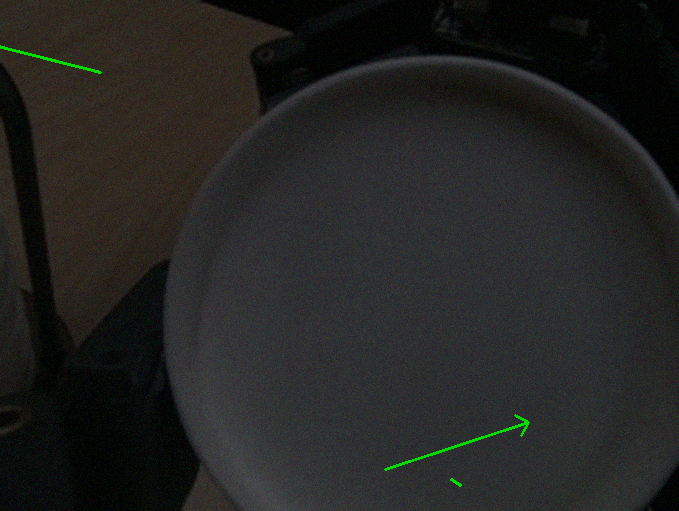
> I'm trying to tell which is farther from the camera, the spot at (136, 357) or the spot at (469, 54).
The spot at (469, 54).
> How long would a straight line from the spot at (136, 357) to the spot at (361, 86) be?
Roughly 0.042 m.
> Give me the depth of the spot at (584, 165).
Roughly 0.074 m.
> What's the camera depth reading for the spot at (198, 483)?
Roughly 0.221 m.
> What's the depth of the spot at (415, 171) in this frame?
Roughly 0.075 m.
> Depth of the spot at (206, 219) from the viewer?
Roughly 0.075 m.
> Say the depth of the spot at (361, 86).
Roughly 0.073 m.
